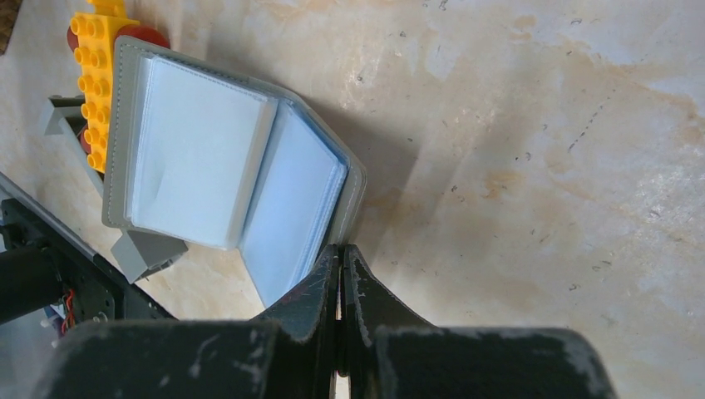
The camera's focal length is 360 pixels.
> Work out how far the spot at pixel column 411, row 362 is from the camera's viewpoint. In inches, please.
1.2 inches.
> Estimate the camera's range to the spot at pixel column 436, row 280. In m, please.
0.170 meters.
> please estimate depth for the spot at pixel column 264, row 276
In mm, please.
187 millimeters.
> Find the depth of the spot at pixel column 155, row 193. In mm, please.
192 millimeters.
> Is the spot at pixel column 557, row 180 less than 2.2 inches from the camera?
Nope.
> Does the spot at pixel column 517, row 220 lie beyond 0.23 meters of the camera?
Nope.
